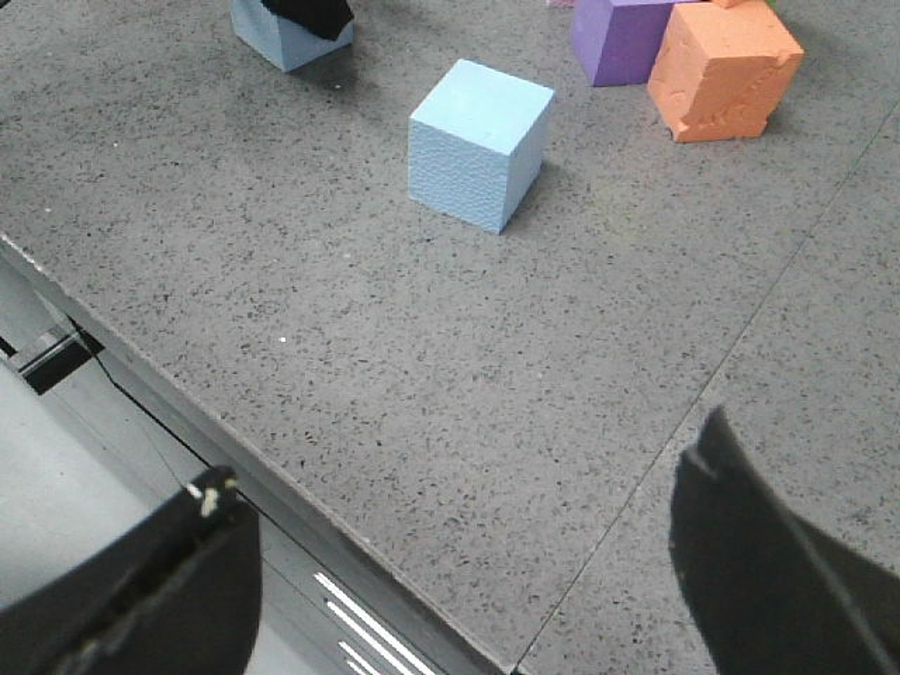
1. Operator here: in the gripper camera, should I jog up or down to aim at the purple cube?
up
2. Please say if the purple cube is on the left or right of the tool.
right
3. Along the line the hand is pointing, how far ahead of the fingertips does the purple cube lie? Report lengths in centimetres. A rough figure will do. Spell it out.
thirty-nine centimetres
